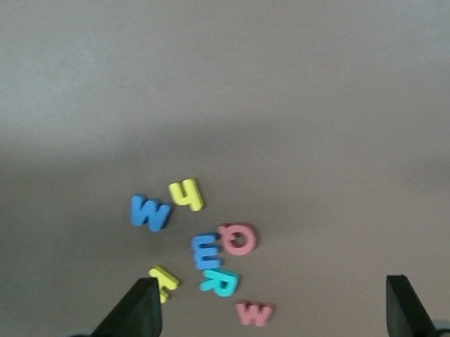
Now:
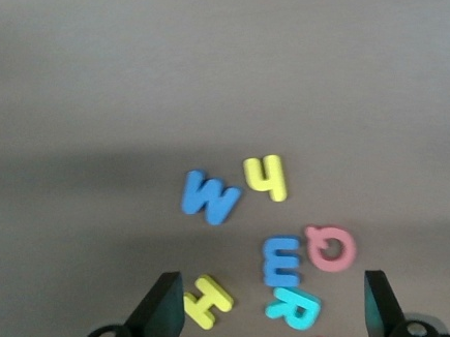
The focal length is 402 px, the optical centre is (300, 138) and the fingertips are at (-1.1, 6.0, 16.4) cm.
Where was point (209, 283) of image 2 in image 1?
[159, 271]
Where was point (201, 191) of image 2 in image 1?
[142, 209]
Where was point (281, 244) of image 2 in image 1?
[204, 240]
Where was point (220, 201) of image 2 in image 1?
[157, 214]
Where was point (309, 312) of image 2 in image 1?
[230, 284]
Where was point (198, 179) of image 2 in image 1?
[139, 201]
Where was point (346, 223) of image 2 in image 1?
[246, 221]
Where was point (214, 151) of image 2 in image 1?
[148, 180]
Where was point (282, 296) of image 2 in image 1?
[210, 275]
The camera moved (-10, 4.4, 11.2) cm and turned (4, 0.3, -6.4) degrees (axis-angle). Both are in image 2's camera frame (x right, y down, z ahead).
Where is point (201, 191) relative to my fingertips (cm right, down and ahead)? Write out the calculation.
Same point in image 1: (142, 209)
Lens distortion: small
Without the rotation = (142, 209) rotated by (-4, -0.3, 6.4) degrees = (129, 220)
Disparity in x = 129 - 201 = -72 px
Pixels from centre = 129 - 300 = -171 px
Depth = (focal length * move right - pixels from centre * move ahead) / disparity = (402 * (-10) - (-171) * 11.2) / (-72) = (-4020 - (-1915.2)) / (-72) = -2104.8 / (-72) = 29.2 cm
Right of the camera = (x - centre x) * depth / focal length = (201 - 300) * 29.2 / 402 = -7.2 cm
Down from the camera = (y - centre y) * depth / focal length = (191 - 138) * 29.2 / 402 = 3.8 cm
Offset = (right, down, depth) - fingertips = (-7.2, 3.8, 29.2) - (-1.1, 6.0, 16.4) = (-6.1, -2.2, 12.8) cm
Between the fingers? no
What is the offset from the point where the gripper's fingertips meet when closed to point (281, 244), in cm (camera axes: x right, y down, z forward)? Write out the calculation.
Same point in image 1: (204, 240)
Lens distortion: small
Without the rotation = (204, 240) rotated by (-4, -0.3, 6.4) degrees = (187, 259)
Disparity in x = 187 - 281 = -94 px
Pixels from centre = 187 - 300 = -113 px
Depth = (focal length * move right - pixels from centre * move ahead) / disparity = (402 * (-10) - (-113) * 11.2) / (-94) = (-4020 - (-1265.6)) / (-94) = -2754.4 / (-94) = 29.3 cm
Right of the camera = (x - centre x) * depth / focal length = (281 - 300) * 29.3 / 402 = -1.4 cm
Down from the camera = (y - centre y) * depth / focal length = (244 - 138) * 29.3 / 402 = 7.7 cm
Offset = (right, down, depth) - fingertips = (-1.4, 7.7, 29.3) - (-1.1, 6.0, 16.4) = (-0.3, 1.7, 12.9) cm
Between the fingers? no
